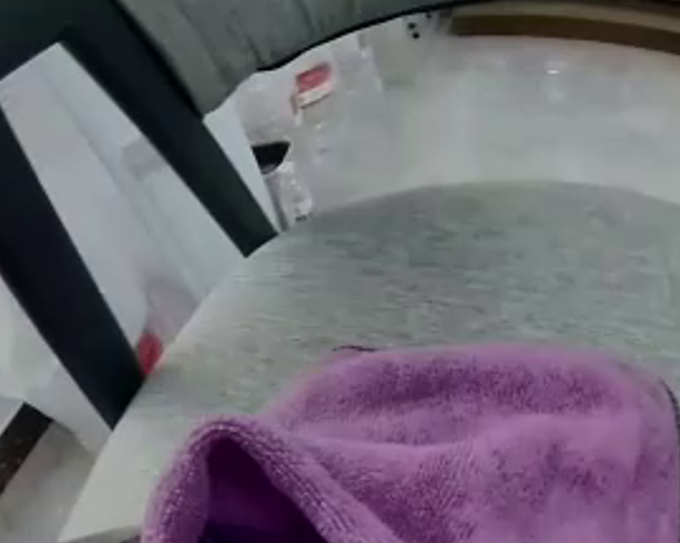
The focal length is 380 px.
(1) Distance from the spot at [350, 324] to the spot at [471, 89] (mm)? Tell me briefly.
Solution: Somewhere around 1473 mm.
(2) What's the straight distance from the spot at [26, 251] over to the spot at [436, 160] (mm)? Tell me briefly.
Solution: About 1088 mm, straight-line.
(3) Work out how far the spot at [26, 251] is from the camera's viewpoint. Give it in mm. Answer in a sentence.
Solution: The camera is 126 mm from the spot at [26, 251].
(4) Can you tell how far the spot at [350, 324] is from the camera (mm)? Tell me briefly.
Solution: Roughly 183 mm.
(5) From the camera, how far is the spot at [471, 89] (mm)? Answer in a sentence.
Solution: The depth is 1405 mm.
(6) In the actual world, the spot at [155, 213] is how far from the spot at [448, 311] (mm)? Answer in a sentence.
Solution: I'd say 443 mm.
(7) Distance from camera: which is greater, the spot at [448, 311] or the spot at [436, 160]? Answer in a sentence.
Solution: The spot at [436, 160] is the more distant one.
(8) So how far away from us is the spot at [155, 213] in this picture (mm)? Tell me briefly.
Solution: Around 492 mm.
